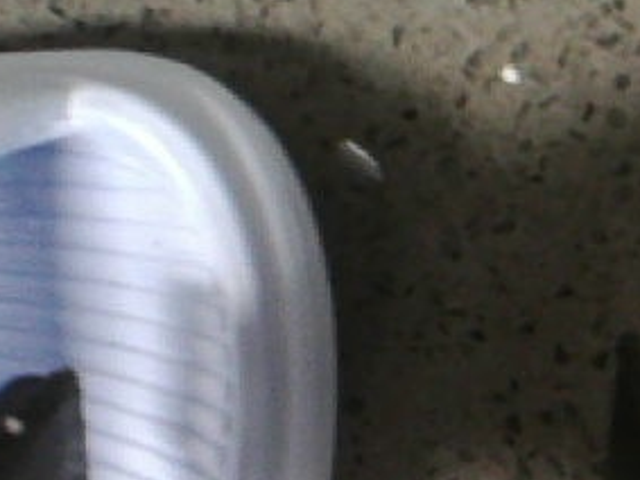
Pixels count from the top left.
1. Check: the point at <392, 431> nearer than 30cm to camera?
Yep
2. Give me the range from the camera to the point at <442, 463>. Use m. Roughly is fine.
Approximately 0.15m
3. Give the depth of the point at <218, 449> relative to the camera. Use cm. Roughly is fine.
Approximately 13cm
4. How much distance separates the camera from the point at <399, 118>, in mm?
Approximately 144mm
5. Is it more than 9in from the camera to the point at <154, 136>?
Nope
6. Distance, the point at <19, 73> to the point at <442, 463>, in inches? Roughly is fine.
Approximately 3in
